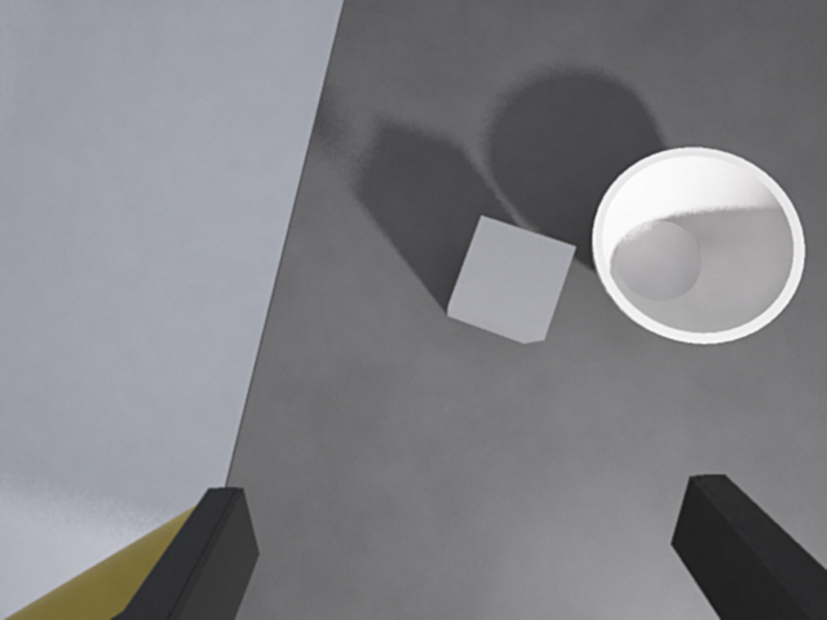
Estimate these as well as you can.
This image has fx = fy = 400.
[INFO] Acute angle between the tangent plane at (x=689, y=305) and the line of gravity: 38 degrees
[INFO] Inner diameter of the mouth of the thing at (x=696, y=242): 3 inches
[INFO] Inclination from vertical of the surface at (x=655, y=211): 40 degrees
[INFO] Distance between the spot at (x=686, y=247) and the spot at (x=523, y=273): 4 inches
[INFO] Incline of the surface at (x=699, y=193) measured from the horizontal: 57 degrees
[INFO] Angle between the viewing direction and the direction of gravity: 8 degrees
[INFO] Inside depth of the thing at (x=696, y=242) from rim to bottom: 1 inch
